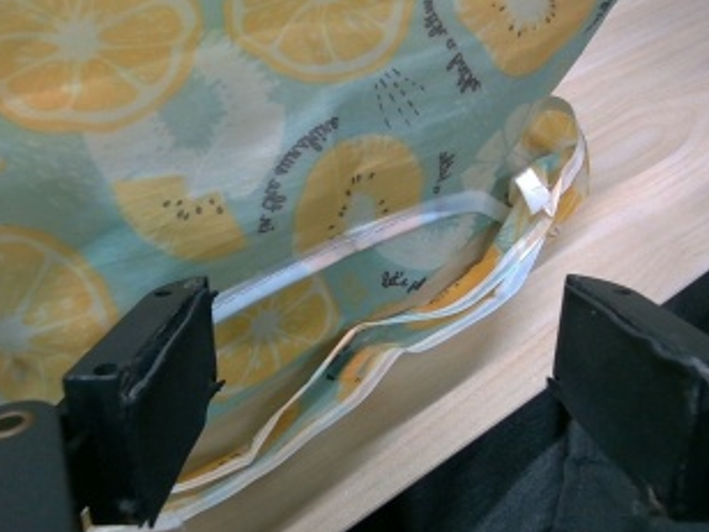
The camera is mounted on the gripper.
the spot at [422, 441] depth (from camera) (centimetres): 16.8
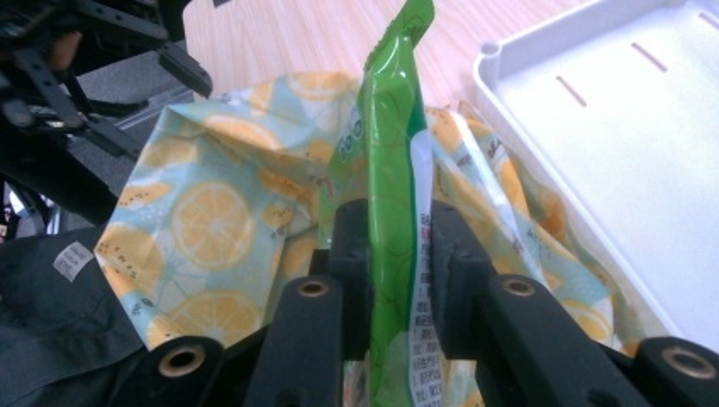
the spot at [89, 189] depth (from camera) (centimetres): 45.4
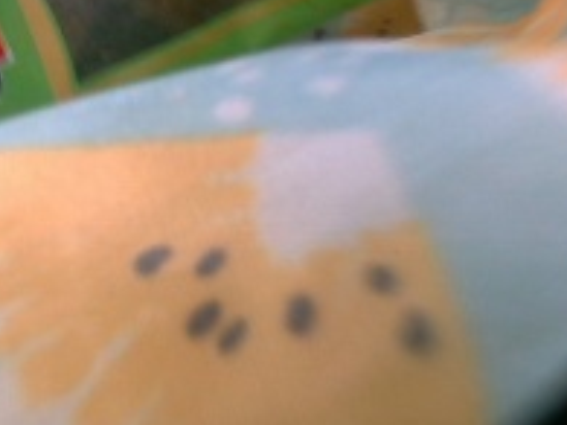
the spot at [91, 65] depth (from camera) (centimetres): 13.6
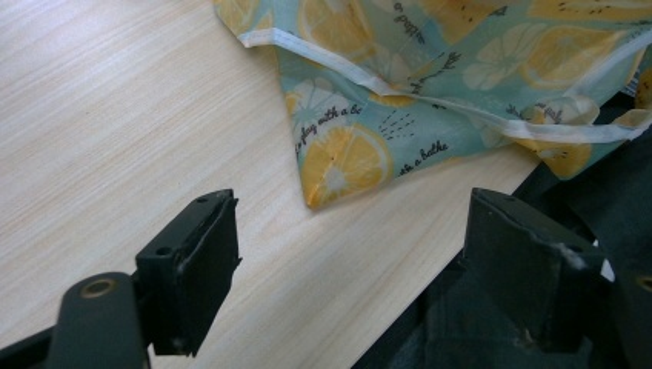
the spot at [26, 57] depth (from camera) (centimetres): 19.3
